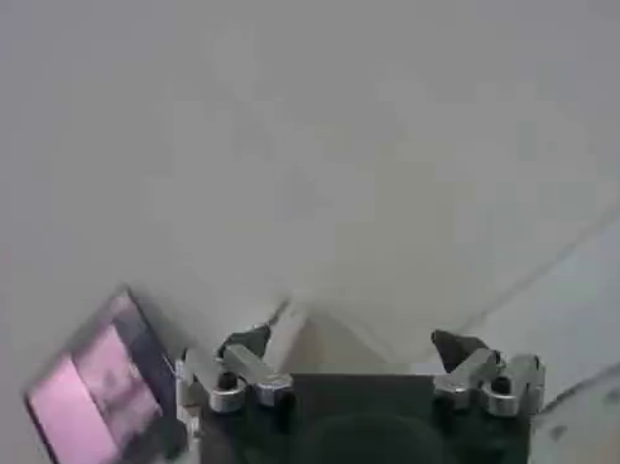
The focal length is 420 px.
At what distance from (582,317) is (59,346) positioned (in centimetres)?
94.6

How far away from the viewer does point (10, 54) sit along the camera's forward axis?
758 mm

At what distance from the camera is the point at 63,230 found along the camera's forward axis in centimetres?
83.3

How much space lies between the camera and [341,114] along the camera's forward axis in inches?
25.61

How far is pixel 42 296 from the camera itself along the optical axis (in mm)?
877

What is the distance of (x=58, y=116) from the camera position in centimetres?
78.0

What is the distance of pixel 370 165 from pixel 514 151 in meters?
0.213

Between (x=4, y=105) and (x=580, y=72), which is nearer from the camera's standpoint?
(x=580, y=72)

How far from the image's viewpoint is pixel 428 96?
2.008 feet

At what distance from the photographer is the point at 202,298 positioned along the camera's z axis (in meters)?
0.776

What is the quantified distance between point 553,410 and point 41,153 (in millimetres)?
910

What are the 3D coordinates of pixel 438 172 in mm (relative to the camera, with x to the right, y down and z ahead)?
(197, -92, 627)

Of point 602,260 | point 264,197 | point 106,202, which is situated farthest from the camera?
point 106,202

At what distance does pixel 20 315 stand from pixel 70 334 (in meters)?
0.123

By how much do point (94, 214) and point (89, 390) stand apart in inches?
13.45

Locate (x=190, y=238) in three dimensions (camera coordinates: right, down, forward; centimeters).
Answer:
(-21.5, 1.2, 76.2)

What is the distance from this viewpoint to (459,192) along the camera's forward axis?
24.57 inches

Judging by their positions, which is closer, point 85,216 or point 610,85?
point 610,85

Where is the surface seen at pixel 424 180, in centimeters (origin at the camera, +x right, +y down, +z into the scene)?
(17.8, -7.9, 63.5)

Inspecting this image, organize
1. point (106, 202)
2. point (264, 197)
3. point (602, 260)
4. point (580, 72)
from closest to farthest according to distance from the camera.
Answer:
point (602, 260)
point (580, 72)
point (264, 197)
point (106, 202)

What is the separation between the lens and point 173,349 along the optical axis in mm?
813

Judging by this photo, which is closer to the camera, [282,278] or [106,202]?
[282,278]

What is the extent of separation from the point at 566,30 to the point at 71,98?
797 millimetres
